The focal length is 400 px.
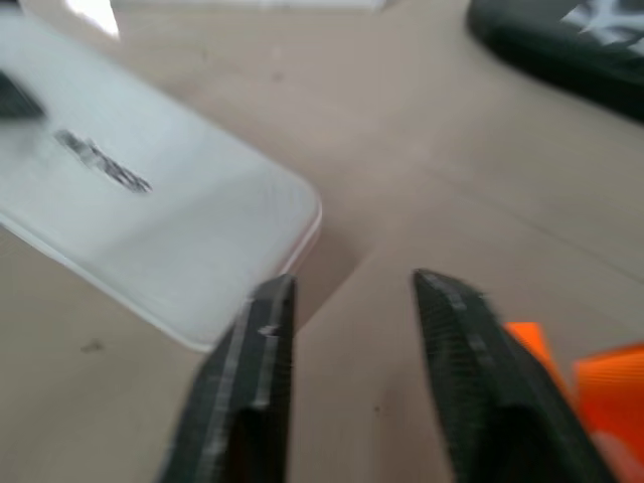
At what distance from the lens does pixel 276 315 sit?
0.248 ft

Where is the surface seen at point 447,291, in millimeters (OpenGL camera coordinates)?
(27, -11, -83)

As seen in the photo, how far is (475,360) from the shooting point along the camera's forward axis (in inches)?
2.59

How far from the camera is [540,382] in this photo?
6.3 centimetres

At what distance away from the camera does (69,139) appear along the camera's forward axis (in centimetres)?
16.1

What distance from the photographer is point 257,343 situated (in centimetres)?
6.9

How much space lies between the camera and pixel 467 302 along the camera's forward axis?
78mm

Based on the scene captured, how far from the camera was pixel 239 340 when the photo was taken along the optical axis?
69mm

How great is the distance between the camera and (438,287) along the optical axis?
0.086 m

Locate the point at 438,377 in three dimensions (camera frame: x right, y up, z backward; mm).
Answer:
(25, -28, -80)

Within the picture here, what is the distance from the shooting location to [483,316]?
0.074m
